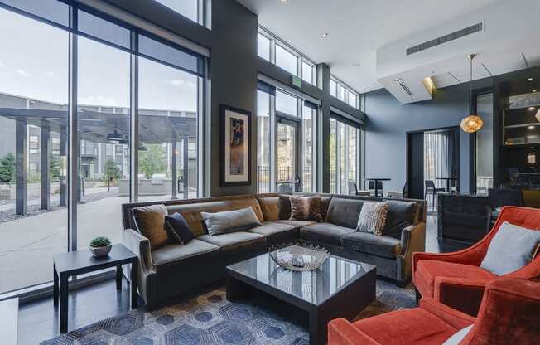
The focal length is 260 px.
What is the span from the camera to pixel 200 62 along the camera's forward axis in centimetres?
392

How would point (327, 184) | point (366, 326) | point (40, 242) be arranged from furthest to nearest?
point (327, 184), point (40, 242), point (366, 326)

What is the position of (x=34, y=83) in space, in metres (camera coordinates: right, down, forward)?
(-2.35, -0.89, 2.62)

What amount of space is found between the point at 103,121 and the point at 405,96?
709cm

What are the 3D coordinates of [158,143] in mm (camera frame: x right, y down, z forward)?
(-1489, -382, 3520)

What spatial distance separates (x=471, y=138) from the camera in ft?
21.1

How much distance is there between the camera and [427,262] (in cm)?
223

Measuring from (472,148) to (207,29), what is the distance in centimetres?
656

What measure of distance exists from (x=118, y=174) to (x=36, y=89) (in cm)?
113

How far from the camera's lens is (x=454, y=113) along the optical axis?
6988 millimetres

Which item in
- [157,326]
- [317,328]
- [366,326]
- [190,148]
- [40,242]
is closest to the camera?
[366,326]

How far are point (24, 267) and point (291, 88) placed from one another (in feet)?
16.1

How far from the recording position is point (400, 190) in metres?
8.04

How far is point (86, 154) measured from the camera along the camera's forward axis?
2.92m

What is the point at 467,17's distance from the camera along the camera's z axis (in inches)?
171

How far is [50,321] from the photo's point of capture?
85.0 inches

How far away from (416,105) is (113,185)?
26.2 feet

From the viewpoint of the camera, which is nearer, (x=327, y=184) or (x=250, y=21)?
(x=250, y=21)

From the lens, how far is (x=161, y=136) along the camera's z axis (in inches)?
140

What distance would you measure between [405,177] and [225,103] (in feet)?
20.5

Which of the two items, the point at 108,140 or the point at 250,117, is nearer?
the point at 108,140

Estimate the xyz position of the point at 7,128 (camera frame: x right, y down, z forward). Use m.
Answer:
(-2.46, -0.41, 2.47)
